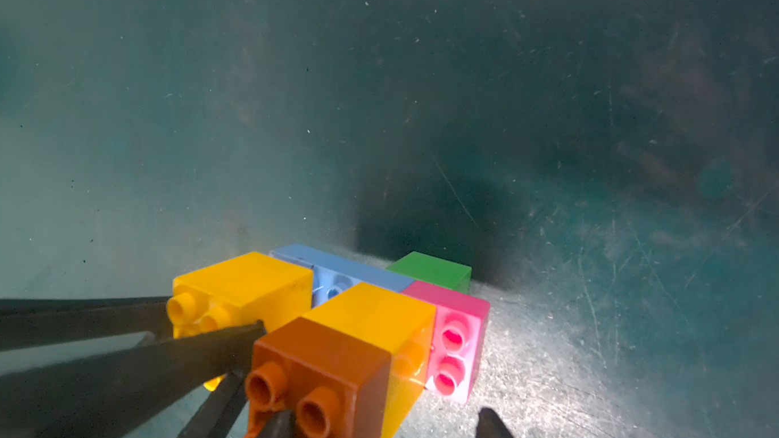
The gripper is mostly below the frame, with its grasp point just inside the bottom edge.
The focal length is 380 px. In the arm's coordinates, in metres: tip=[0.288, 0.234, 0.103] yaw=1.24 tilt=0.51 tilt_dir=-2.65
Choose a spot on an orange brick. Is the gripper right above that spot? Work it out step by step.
Orange brick: pixel (318, 373)
Spot straight below the gripper: (375, 436)
Gap right in the picture ≈ -0.009 m
Gap up in the picture ≈ 0.019 m
Picture right, in the arm's axes = (cos(yaw), sin(yaw)) = (cos(1.24), sin(1.24)) = (0.325, 0.946)
Picture up, in the arm's axes = (-sin(yaw), cos(yaw)) = (-0.946, 0.325)
Move = gap right × picture right + gap up × picture up = -0.009 × (0.325, 0.946) + 0.019 × (-0.946, 0.325) = (-0.021, -0.002) m
New position = tip + move = (0.288, 0.234) + (-0.021, -0.002) = (0.267, 0.232) m
Length of the move = √((-0.021)² + (-0.002)²) = 0.021 m
Lined up (within 0.02 m)? 0.021 ≥ 0.02, so no
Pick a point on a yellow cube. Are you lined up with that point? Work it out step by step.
Yellow cube: pixel (386, 318)
Spot straight below the gripper: (375, 436)
Gap right in the picture ≈ -0.004 m
Gap up in the picture ≈ 0.021 m
Picture right, in the arm's axes = (cos(yaw), sin(yaw)) = (cos(1.24), sin(1.24)) = (0.325, 0.946)
Picture up, in the arm's axes = (-sin(yaw), cos(yaw)) = (-0.946, 0.325)
Move = gap right × picture right + gap up × picture up = -0.004 × (0.325, 0.946) + 0.021 × (-0.946, 0.325) = (-0.021, 0.003) m
New position = tip + move = (0.288, 0.234) + (-0.021, 0.003) = (0.267, 0.237) m
Length of the move = √((-0.021)² + 0.003²) = 0.021 m
Lined up (within 0.02 m)? 0.021 ≥ 0.02, so no
